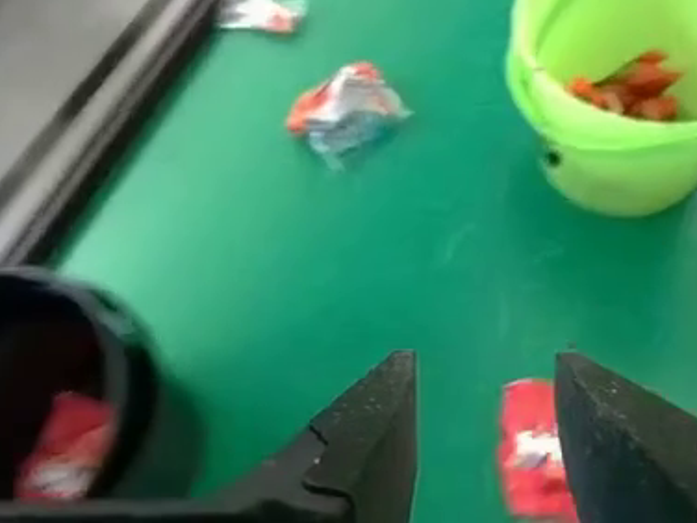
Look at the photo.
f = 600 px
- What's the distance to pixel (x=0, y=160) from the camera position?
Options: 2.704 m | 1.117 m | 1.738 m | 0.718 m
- 1.738 m
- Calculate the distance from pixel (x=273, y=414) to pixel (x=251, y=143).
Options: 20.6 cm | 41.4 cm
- 20.6 cm
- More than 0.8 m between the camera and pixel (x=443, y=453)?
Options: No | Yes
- No
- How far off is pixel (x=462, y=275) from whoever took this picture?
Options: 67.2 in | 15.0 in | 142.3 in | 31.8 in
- 15.0 in
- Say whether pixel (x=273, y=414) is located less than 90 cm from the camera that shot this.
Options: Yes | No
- Yes
